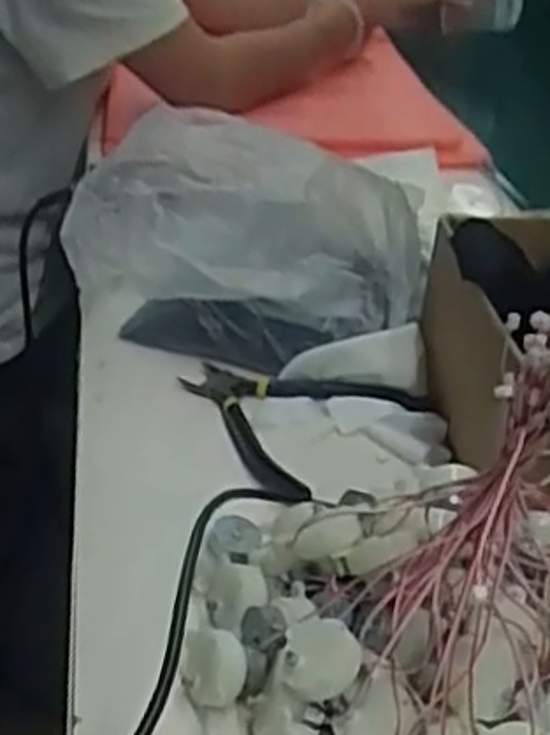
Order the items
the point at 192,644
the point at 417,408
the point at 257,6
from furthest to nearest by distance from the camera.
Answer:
1. the point at 257,6
2. the point at 417,408
3. the point at 192,644

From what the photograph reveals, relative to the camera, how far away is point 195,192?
670mm

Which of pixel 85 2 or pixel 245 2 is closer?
pixel 85 2

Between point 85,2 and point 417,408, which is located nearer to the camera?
point 417,408

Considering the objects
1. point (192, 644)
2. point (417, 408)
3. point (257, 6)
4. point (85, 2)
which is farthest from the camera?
point (257, 6)

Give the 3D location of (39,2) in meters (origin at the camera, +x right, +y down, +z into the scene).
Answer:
(-0.206, -0.314, 0.946)

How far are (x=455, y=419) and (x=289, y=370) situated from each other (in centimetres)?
10.9

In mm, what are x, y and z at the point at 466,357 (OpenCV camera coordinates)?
(104, -4, 598)

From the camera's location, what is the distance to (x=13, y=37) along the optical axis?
965mm

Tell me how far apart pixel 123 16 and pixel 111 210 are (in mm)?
384

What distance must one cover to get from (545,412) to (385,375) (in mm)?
286

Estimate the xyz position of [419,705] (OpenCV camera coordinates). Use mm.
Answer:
(55, 130, 404)

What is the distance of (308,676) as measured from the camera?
0.405m

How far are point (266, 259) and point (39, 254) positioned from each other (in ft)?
1.614

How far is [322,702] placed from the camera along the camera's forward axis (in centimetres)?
40.7

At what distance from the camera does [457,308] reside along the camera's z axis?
0.587 meters

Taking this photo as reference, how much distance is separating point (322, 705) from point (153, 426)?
26.0 cm

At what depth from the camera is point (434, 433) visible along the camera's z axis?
0.639 metres

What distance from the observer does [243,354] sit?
69.1 centimetres

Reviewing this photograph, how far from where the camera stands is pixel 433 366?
0.631 m

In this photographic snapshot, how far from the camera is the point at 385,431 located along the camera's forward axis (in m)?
0.640

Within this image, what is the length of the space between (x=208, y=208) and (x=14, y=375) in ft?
1.963

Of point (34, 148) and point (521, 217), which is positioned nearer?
point (521, 217)
